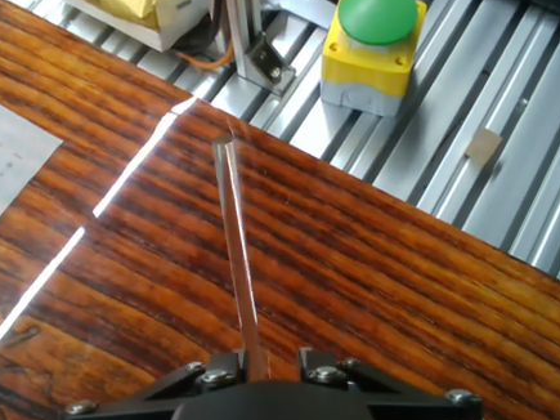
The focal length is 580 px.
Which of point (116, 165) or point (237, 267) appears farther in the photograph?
point (116, 165)

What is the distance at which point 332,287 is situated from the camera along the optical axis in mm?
440

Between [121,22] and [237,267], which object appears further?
[121,22]

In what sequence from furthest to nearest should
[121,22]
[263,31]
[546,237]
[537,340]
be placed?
[263,31] → [121,22] → [546,237] → [537,340]

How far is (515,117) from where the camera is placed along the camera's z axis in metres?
0.49

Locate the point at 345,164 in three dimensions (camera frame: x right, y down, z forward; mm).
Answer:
(54, -38, 479)

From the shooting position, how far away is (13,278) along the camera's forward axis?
447 mm

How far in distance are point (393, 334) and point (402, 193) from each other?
0.11 meters

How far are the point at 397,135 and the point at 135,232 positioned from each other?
0.23m

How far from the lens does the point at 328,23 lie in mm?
529

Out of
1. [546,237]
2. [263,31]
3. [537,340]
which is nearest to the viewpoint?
[537,340]

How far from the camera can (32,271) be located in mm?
450

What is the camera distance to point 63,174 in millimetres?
479

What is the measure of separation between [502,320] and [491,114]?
17.6 cm

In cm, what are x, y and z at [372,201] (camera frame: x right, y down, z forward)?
(7.4, -0.7, 46.4)

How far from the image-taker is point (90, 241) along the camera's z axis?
457 mm

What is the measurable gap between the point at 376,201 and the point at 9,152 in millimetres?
306

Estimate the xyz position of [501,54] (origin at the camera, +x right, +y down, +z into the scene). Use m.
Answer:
(0.197, -0.138, 0.517)

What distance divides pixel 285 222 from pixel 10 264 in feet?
0.70

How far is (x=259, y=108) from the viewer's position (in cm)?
50.0

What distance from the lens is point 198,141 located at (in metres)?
0.49

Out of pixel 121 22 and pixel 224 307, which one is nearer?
pixel 224 307

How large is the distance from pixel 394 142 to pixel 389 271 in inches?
4.41
